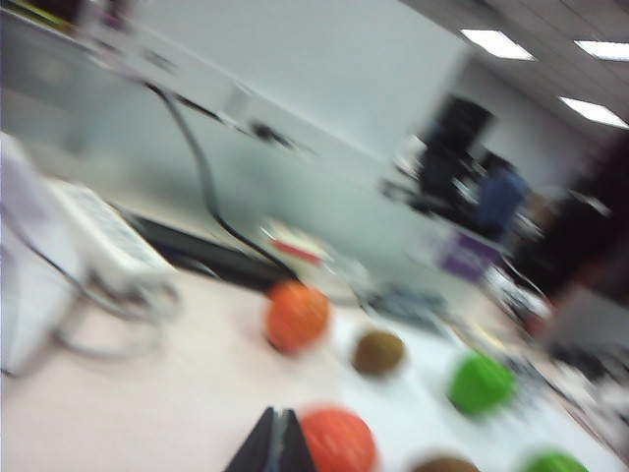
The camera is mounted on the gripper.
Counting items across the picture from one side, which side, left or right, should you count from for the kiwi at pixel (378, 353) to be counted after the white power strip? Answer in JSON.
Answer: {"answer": "left"}
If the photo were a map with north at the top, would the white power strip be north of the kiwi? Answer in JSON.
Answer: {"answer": "yes"}
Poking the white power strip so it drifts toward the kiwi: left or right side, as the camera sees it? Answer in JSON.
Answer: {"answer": "left"}
